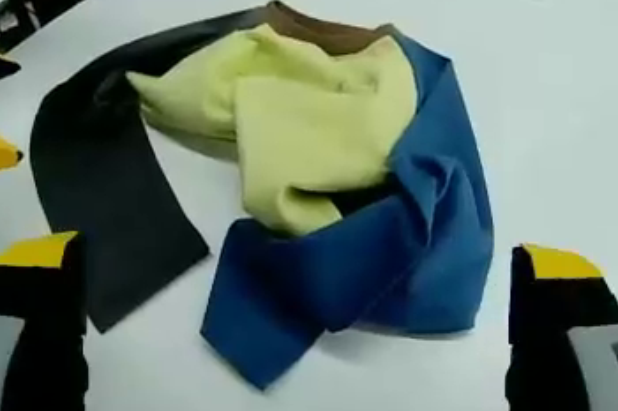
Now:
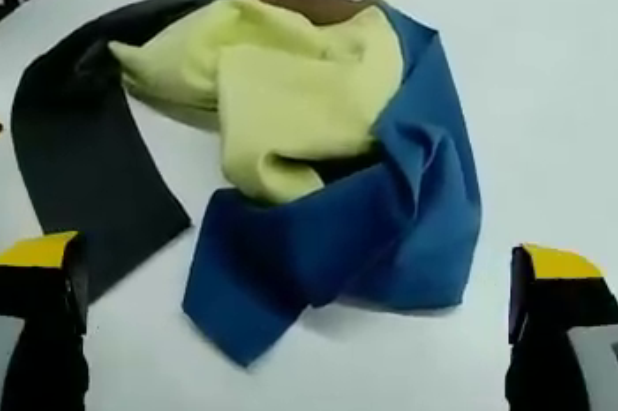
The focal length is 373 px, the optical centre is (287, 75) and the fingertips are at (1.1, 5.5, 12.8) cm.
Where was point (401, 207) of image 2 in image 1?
[416, 236]
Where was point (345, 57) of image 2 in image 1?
[360, 88]
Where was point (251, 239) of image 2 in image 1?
[270, 267]
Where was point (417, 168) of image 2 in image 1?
[431, 199]
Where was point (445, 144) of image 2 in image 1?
[457, 175]
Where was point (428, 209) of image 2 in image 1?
[441, 237]
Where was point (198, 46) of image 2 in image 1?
[216, 78]
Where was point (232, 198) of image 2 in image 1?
[250, 228]
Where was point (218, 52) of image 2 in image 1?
[234, 83]
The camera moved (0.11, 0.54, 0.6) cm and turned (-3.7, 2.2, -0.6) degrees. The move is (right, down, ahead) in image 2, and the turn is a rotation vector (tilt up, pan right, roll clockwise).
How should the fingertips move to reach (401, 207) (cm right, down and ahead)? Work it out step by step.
Same point in image 1: (416, 236)
Lens distortion: too large to triangulate
Estimated depth ≈ 13.4 cm
Right of the camera ≈ 4.4 cm
Down from the camera ≈ 5.1 cm
From the fingertips = (right, down, depth) - fingertips = (4.4, 5.1, 13.4) - (1.1, 5.5, 12.8) = (3.3, -0.4, 0.6) cm
Would closing now pinch that exact spot? maybe
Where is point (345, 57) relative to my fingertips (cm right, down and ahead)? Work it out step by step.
Same point in image 1: (360, 88)
Lens distortion: small
Corrected for the turn = (360, 88) rotated by (3.7, -2.2, 0.6) degrees = (345, 65)
Shift in y = 65 - 57 = 8 px, too small to triangulate
Estimated depth ≈ 24.9 cm
Right of the camera = (x - centre x) · depth / focal length = (345 - 287) · 24.9 / 373 = 3.9 cm
Down from the camera = (y - centre y) · depth / focal length = (57 - 75) · 24.9 / 373 = -1.2 cm
From the fingertips = (right, down, depth) - fingertips = (3.9, -1.2, 24.9) - (1.1, 5.5, 12.8) = (2.8, -6.7, 12.1) cm
Would closing now pinch that exact spot? no
